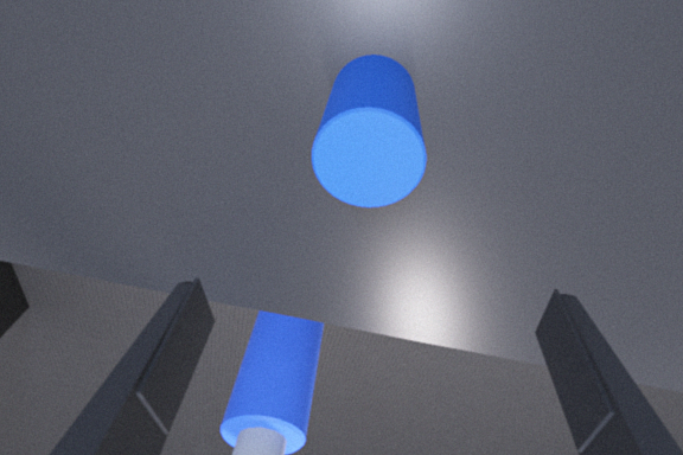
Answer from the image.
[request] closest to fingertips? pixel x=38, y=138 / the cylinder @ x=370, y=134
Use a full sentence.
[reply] Between the cylinder @ x=370, y=134 and pixel x=38, y=138, the end-of-arm tool is nearest to the cylinder @ x=370, y=134.
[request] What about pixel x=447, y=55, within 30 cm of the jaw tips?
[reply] yes
